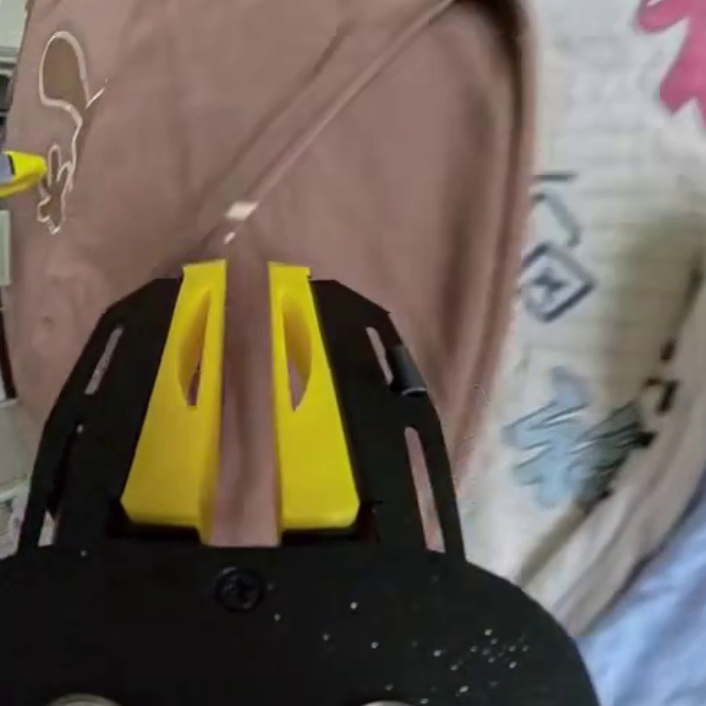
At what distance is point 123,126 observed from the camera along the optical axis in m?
0.25

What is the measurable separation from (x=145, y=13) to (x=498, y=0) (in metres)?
0.27

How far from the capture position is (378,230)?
0.20 metres

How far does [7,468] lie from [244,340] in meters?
2.34

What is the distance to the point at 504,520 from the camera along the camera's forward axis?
0.23m

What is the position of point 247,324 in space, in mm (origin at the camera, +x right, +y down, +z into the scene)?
(-63, -17, 237)

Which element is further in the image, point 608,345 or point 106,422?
point 608,345

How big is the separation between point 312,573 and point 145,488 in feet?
0.10

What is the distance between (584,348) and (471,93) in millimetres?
128

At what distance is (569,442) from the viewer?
19.9cm

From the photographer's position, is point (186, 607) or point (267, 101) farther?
point (267, 101)

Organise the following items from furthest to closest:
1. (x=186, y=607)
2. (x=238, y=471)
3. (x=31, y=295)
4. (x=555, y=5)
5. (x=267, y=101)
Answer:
(x=31, y=295) > (x=238, y=471) > (x=267, y=101) > (x=555, y=5) > (x=186, y=607)

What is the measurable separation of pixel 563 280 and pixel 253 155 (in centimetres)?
17.1

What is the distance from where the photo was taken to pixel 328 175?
190 mm

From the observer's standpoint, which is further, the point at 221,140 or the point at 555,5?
the point at 221,140

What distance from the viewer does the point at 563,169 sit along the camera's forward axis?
0.531ft

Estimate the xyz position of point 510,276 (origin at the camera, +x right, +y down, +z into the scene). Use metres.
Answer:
(0.074, -0.033, 0.184)

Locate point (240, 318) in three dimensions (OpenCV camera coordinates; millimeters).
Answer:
(-67, -20, 237)

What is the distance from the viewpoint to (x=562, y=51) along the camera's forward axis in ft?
0.47

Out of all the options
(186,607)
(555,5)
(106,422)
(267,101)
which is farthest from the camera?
(267,101)

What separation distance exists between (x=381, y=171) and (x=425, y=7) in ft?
0.28

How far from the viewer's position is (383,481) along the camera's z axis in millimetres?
72

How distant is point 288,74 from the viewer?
18.3 centimetres
